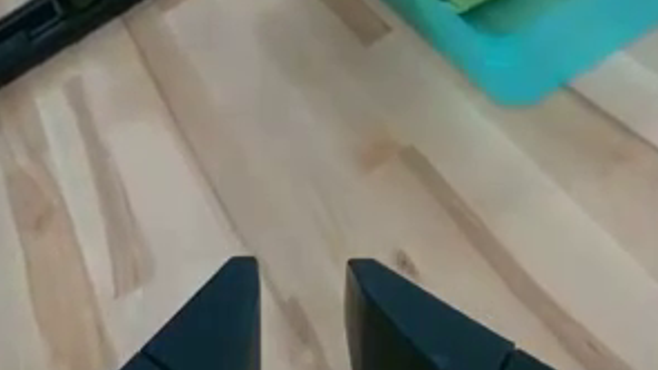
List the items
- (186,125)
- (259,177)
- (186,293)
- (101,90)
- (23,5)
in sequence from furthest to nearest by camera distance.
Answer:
(23,5)
(101,90)
(186,125)
(259,177)
(186,293)

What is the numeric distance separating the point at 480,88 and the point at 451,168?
5.8 cm

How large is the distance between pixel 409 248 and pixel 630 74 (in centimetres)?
16.5

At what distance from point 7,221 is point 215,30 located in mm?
219

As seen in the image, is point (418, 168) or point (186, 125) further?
point (186, 125)

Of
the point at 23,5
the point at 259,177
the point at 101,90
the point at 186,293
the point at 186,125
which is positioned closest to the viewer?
the point at 186,293

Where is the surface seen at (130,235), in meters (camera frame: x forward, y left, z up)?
(0.475, 0.133, -0.033)

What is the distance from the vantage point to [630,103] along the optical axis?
427 millimetres

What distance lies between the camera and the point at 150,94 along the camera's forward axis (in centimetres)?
55.4

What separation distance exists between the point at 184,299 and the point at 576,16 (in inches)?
10.79

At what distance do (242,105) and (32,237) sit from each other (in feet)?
0.58

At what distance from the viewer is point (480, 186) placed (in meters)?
0.42

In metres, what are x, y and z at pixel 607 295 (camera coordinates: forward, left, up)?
(0.366, -0.132, -0.053)

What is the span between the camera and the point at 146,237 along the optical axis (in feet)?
1.54

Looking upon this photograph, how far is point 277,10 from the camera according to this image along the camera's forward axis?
1.871 ft

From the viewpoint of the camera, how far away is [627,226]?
38.4 centimetres

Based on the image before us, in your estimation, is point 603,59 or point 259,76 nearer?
point 603,59

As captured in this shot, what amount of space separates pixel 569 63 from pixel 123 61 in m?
0.35

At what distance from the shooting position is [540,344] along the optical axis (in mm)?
361

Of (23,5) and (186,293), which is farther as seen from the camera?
(23,5)

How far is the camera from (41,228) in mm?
501

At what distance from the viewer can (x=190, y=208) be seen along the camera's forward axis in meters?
0.47

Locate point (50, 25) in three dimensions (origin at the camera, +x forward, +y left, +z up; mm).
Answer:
(619, 248, 142)
